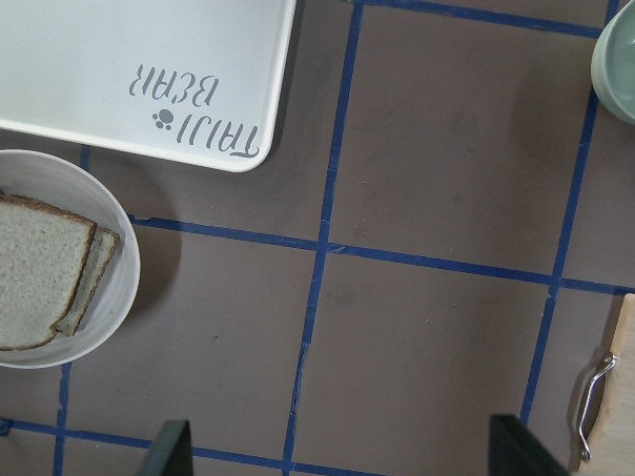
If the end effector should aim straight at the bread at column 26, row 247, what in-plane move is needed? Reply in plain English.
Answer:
273 mm left and 35 mm up in the end effector's frame.
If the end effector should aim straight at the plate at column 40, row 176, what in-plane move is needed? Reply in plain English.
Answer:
266 mm left and 103 mm up in the end effector's frame.
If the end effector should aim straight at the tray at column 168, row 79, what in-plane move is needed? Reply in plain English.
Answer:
141 mm left and 196 mm up in the end effector's frame.
